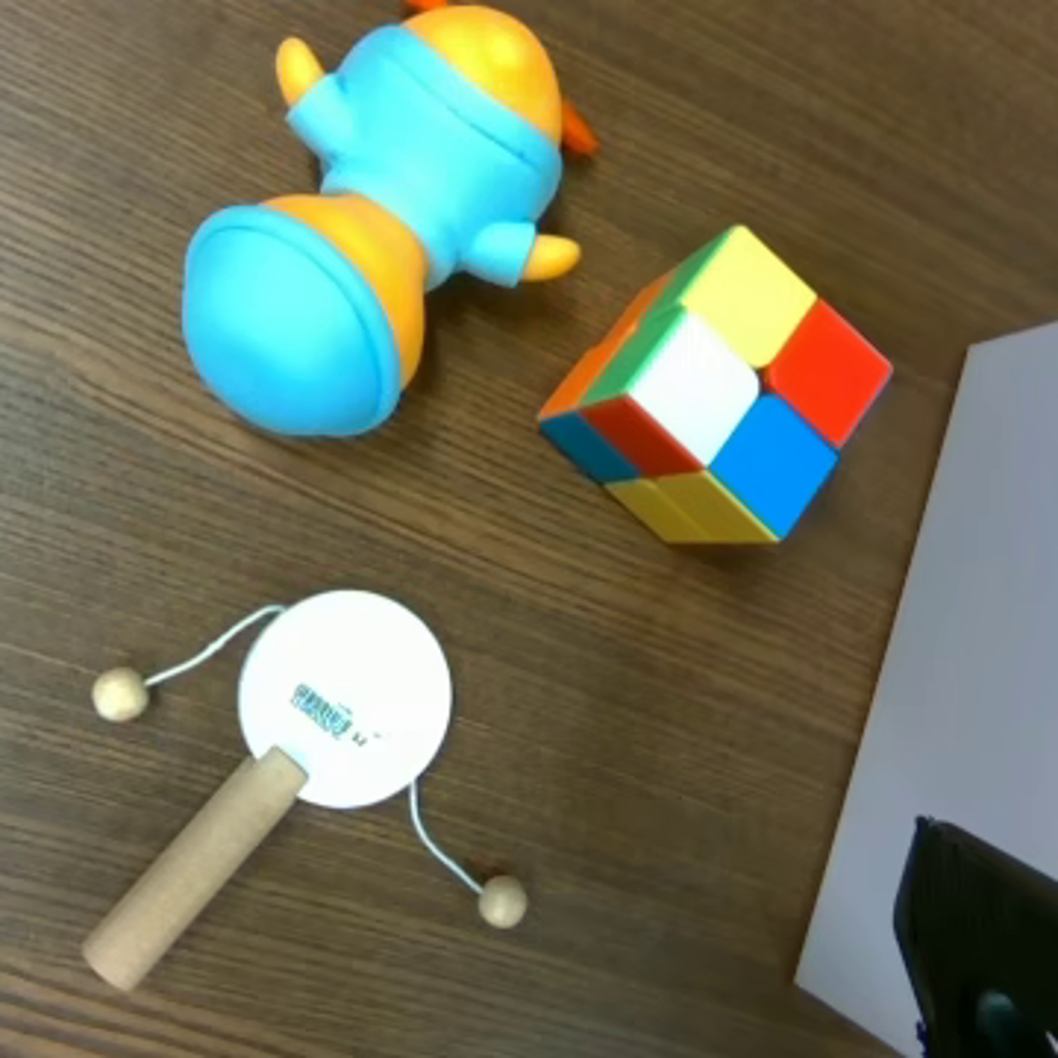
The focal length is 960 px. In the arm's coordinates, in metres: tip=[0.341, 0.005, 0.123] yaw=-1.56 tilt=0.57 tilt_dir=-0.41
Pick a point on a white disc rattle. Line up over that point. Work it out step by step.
White disc rattle: at (345, 686)
Spot straight below the gripper: (301, 711)
Offset right in the picture ≈ 0.010 m
Offset up in the picture ≈ 0.006 m
Picture right, in the arm's axes = (cos(yaw), sin(yaw)) = (cos(-1.56), sin(-1.56)) = (0.011, -1.000)
Picture up, in the arm's axes = (-sin(yaw), cos(yaw)) = (1.000, 0.011)
Move = offset right × picture right + offset up × picture up = 0.010 × (0.011, -1.000) + 0.006 × (1.000, 0.011) = (0.006, -0.010) m
Goal = tip + move = (0.341, 0.005) + (0.006, -0.010) = (0.347, -0.005) m
Distance to move = √(0.006² + (-0.010)²) = 0.012 m
Already lined up (within 0.02 m)? 0.012 < 0.02, so yes
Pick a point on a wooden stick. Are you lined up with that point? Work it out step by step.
Wooden stick: at (254, 797)
Spot straight below the gripper: (301, 711)
Offset right in the picture ≈ -0.010 m
Offset up in the picture ≈ -0.018 m
Picture right, in the arm's axes = (cos(yaw), sin(yaw)) = (cos(-1.56), sin(-1.56)) = (0.011, -1.000)
Picture up, in the arm's axes = (-sin(yaw), cos(yaw)) = (1.000, 0.011)
Move = offset right × picture right + offset up × picture up = -0.010 × (0.011, -1.000) + (-0.018) × (1.000, 0.011) = (-0.018, 0.010) m
Goal = tip + move = (0.341, 0.005) + (-0.018, 0.010) = (0.323, 0.015) m
Distance to move = √((-0.018)² + 0.010²) = 0.021 m
Lined up (within 0.02 m)? 0.021 ≥ 0.02, so no
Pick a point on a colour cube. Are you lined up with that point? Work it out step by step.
Colour cube: at (703, 412)
Spot straight below the gripper: (301, 711)
Offset right in the picture ≈ 0.079 m
Offset up in the picture ≈ 0.066 m
Picture right, in the arm's axes = (cos(yaw), sin(yaw)) = (cos(-1.56), sin(-1.56)) = (0.011, -1.000)
Picture up, in the arm's axes = (-sin(yaw), cos(yaw)) = (1.000, 0.011)
Move = offset right × picture right + offset up × picture up = 0.079 × (0.011, -1.000) + 0.066 × (1.000, 0.011) = (0.067, -0.078) m
Goal = tip + move = (0.341, 0.005) + (0.067, -0.078) = (0.408, -0.073) m
Distance to move = √(0.067² + (-0.078)²) = 0.103 m
Lined up (within 0.02 m)? 0.103 ≥ 0.02, so no
